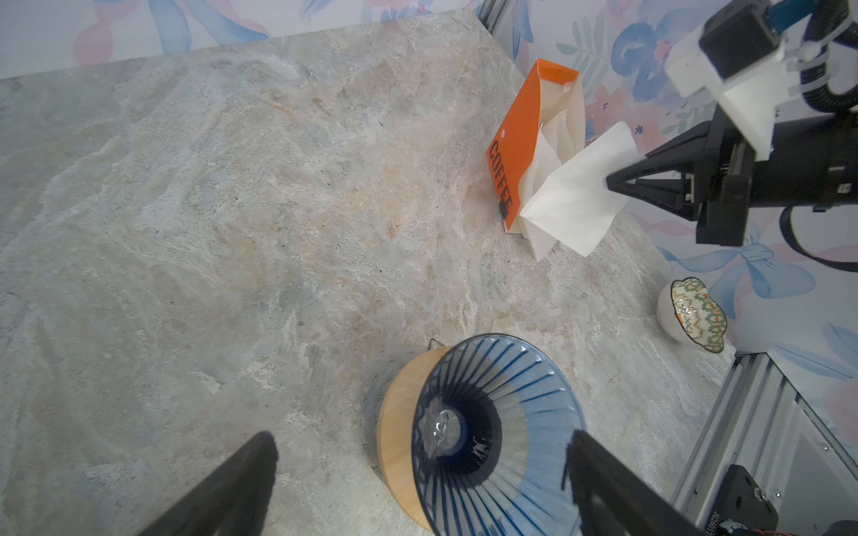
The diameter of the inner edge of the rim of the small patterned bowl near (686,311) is 0.089 metres.
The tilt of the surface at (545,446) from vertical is 20°.
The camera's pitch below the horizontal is 60°.
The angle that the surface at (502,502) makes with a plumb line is 24°.
